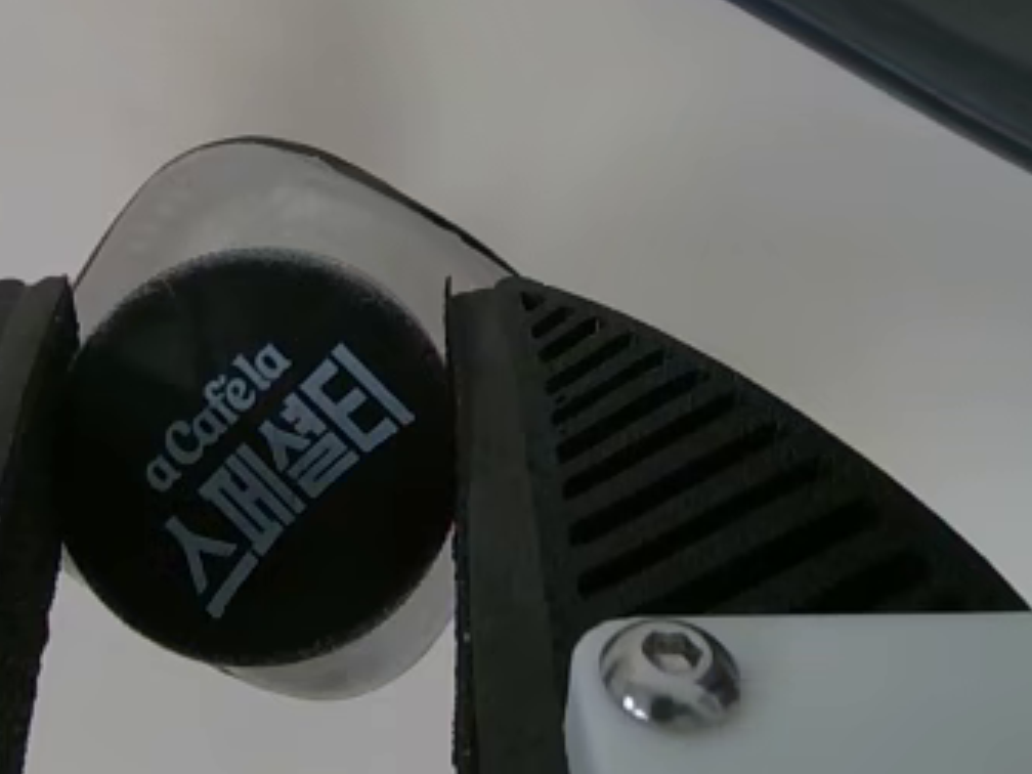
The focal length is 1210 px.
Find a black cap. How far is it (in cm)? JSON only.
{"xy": [256, 449], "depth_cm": 10.9}
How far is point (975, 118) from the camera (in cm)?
32.5
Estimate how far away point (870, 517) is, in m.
0.08
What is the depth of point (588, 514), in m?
0.08
